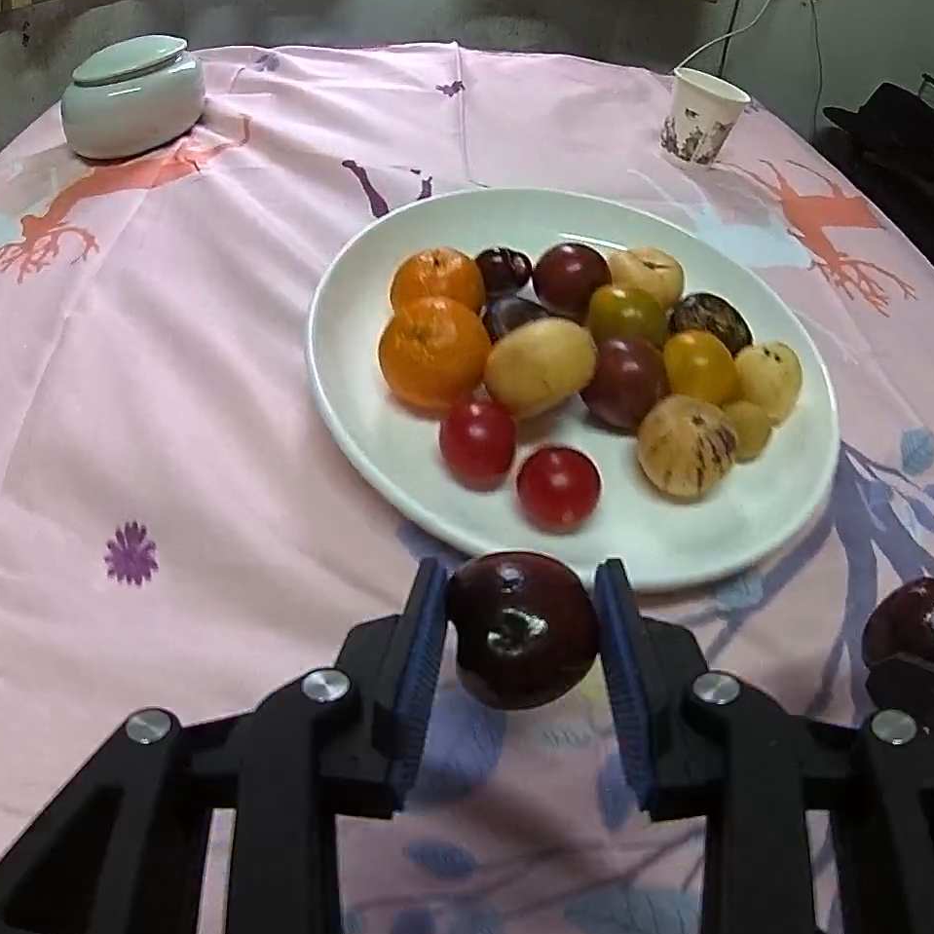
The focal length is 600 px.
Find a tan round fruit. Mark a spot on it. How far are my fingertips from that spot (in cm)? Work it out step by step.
Where the fingertips would meet: at (518, 578), depth ~ 13.1 cm
Tan round fruit: at (689, 442), depth ~ 22.8 cm
Ahead = object depth - fingertip depth = 22.8 - 13.1 = 9.7 cm
Right of the fingertips ~ 6.6 cm
Down from the fingertips ~ -2.7 cm
Distance = sqrt(ahead**2 + right**2 + down**2) = sqrt(9.7**2 + 6.6**2 + (-2.7)**2) = 12.0 cm
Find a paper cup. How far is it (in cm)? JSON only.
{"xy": [704, 108], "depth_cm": 44.6}
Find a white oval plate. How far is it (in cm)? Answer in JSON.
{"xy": [666, 543], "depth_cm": 23.3}
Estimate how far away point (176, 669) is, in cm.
17.1
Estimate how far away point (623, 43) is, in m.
1.046
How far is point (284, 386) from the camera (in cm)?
26.1
